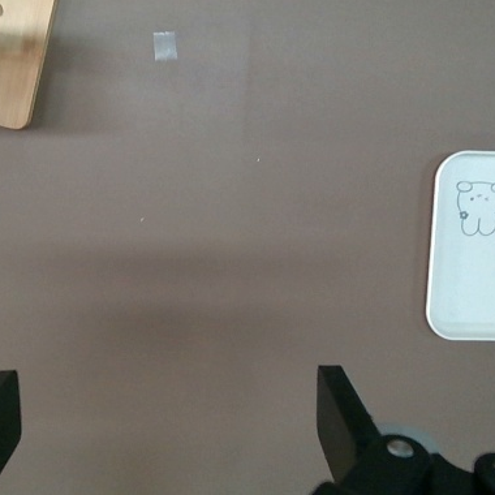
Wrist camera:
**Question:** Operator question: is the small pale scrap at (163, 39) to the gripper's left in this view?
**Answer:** yes

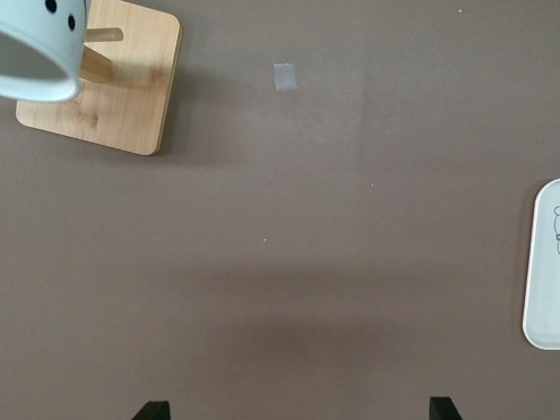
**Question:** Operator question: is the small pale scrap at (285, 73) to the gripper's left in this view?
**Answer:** yes

